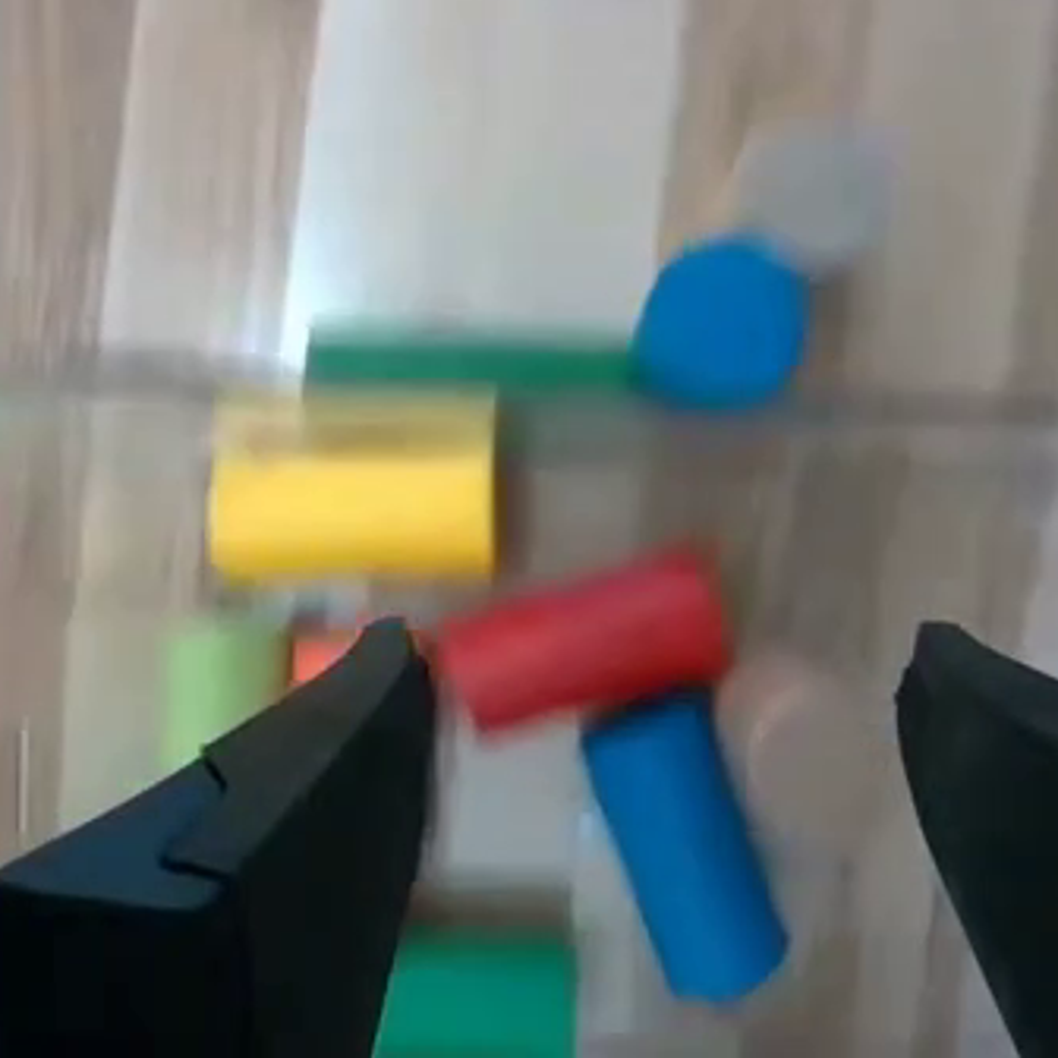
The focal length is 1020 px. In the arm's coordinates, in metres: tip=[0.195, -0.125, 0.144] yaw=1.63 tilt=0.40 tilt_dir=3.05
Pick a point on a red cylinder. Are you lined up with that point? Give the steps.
Red cylinder: pixel (580, 640)
Going straight down, the gripper lands at: (582, 615)
Gap right in the picture: about 0.000 m
Gap up in the picture: about -0.005 m
Picture right, in the arm's axes = (cos(yaw), sin(yaw)) = (cos(1.63), sin(1.63)) = (-0.059, 0.998)
Picture up, in the arm's axes = (-sin(yaw), cos(yaw)) = (-0.998, -0.059)
Move = gap right * picture right + gap up * picture up = 0.000 * (-0.059, 0.998) + (-0.005) * (-0.998, -0.059) = (0.005, 0.000) m
Target = tip + move = (0.195, -0.125) + (0.005, 0.000) = (0.200, -0.125) m
Length of the move = sqrt(0.005^2 + 0.000^2) = 0.005 m
Lined up (within 0.02 m)? 0.005 < 0.02, so yes
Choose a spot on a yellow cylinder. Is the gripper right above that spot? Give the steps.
Yellow cylinder: pixel (351, 508)
Going straight down, the gripper lands at: (582, 615)
Gap right in the picture: about -0.050 m
Gap up in the picture: about 0.023 m
Picture right, in the arm's axes = (cos(yaw), sin(yaw)) = (cos(1.63), sin(1.63)) = (-0.059, 0.998)
Picture up, in the arm's axes = (-sin(yaw), cos(yaw)) = (-0.998, -0.059)
Move = gap right * picture right + gap up * picture up = -0.050 * (-0.059, 0.998) + 0.023 * (-0.998, -0.059) = (-0.020, -0.051) m
Target = tip + move = (0.195, -0.125) + (-0.020, -0.051) = (0.175, -0.176) m
Length of the move = sqrt((-0.020)^2 + (-0.051)^2) = 0.055 m
Lined up (within 0.02 m)? 0.055 >= 0.02, so no
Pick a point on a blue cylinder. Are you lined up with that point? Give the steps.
Blue cylinder: pixel (681, 848)
Going straight down, the gripper lands at: (582, 615)
Gap right in the picture: about 0.021 m
Gap up in the picture: about -0.049 m
Picture right, in the arm's axes = (cos(yaw), sin(yaw)) = (cos(1.63), sin(1.63)) = (-0.059, 0.998)
Picture up, in the arm's axes = (-sin(yaw), cos(yaw)) = (-0.998, -0.059)
Move = gap right * picture right + gap up * picture up = 0.021 * (-0.059, 0.998) + (-0.049) * (-0.998, -0.059) = (0.048, 0.024) m
Target = tip + move = (0.195, -0.125) + (0.048, 0.024) = (0.243, -0.101) m
Length of the move = sqrt(0.048^2 + 0.024^2) = 0.054 m
Lined up (within 0.02 m)? 0.054 >= 0.02, so no
